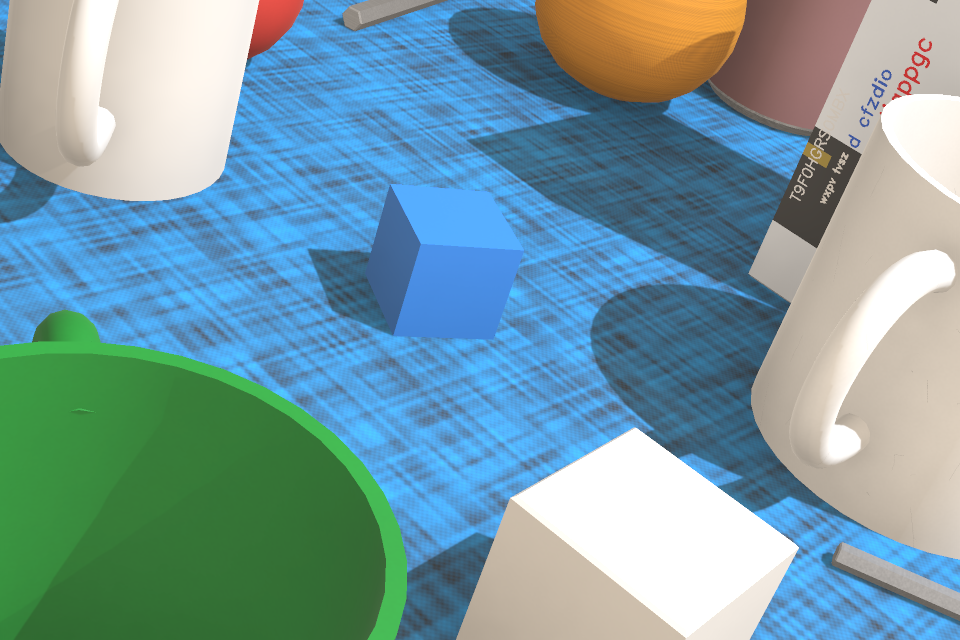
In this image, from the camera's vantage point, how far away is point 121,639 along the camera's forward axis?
25.1 cm

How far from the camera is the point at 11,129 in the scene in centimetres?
40.0

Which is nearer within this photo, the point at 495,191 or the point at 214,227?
the point at 214,227

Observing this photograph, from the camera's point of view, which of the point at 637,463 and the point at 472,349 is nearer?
the point at 637,463

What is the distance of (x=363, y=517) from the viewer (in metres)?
0.207

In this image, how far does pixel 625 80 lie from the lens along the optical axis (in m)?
0.531

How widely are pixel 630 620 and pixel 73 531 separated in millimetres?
100

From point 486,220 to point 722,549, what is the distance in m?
0.139

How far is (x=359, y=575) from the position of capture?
209 millimetres

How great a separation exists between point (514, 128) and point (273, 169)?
107 millimetres

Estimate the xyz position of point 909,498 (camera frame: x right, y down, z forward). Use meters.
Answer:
(0.108, 0.045, 0.363)

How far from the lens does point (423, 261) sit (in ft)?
1.218

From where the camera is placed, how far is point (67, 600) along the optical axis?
0.802ft

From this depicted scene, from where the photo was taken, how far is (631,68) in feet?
1.723

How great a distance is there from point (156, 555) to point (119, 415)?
1.14 inches

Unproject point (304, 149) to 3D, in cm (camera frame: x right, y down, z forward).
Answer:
(-5.6, -5.4, 45.6)
